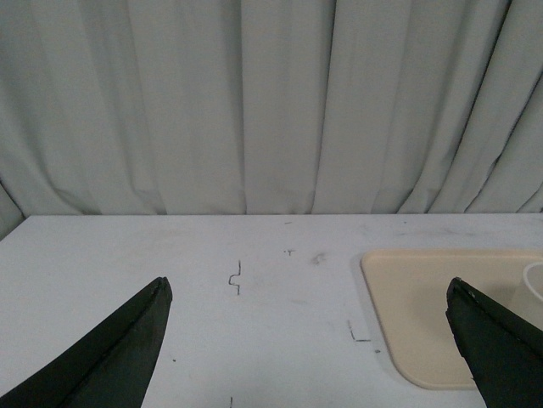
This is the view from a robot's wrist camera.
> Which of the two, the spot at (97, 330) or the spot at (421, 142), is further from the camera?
The spot at (421, 142)
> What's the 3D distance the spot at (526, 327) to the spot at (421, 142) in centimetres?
50.4 cm
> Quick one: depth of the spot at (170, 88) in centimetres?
46.2 cm
